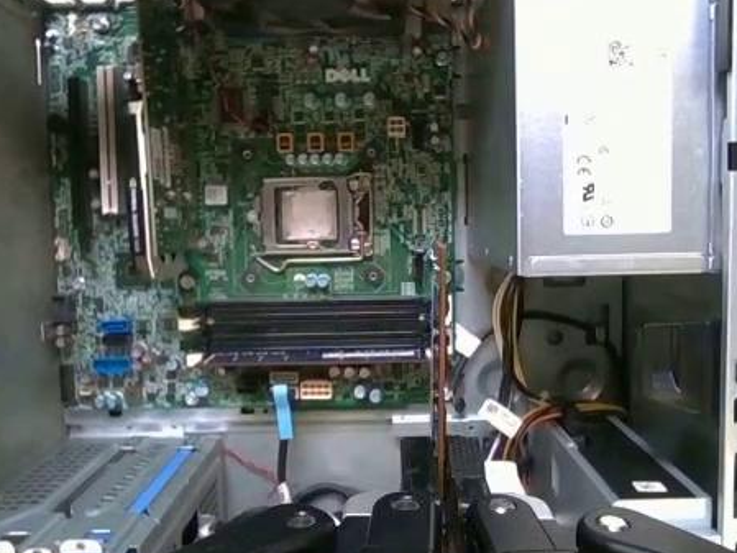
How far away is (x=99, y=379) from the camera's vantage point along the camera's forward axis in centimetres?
40.6

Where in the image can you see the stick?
[440, 356]

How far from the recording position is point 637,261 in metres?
0.25

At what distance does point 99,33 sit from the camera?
0.39m

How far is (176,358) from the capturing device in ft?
1.32

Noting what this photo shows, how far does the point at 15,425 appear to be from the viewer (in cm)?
36.1

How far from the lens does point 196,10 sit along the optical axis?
14.29 inches

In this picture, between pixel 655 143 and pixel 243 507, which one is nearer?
pixel 655 143

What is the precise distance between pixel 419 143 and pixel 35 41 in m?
0.24

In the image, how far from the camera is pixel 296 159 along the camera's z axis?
39.2 cm

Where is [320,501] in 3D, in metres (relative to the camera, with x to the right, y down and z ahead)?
(-0.031, 0.146, 0.424)

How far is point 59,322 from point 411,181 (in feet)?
0.75

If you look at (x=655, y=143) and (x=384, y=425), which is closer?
(x=655, y=143)

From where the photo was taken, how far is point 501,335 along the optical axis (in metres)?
0.40

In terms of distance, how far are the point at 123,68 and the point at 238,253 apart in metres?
0.13

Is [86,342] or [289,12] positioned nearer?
[289,12]

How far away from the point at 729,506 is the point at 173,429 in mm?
314

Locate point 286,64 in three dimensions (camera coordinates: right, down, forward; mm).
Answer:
(-49, -128, 390)
